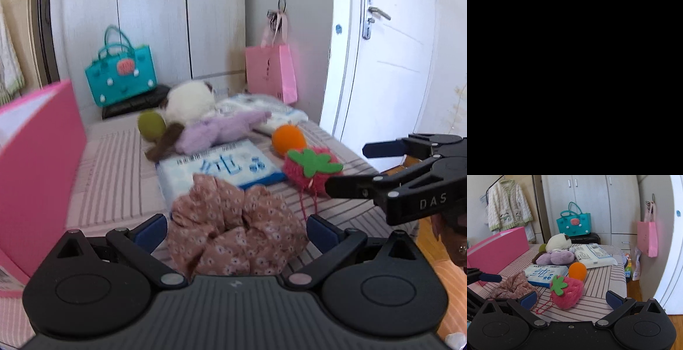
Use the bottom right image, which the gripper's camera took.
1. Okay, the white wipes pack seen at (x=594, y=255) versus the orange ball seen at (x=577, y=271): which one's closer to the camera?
the orange ball
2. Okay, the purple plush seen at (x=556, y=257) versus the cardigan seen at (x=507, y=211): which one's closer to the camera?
the purple plush
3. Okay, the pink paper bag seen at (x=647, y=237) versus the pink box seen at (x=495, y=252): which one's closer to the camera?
the pink box
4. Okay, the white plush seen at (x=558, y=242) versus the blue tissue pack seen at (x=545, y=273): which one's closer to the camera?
the blue tissue pack
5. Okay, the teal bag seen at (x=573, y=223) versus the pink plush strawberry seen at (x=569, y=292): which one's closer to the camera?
the pink plush strawberry
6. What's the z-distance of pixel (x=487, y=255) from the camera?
0.254 metres
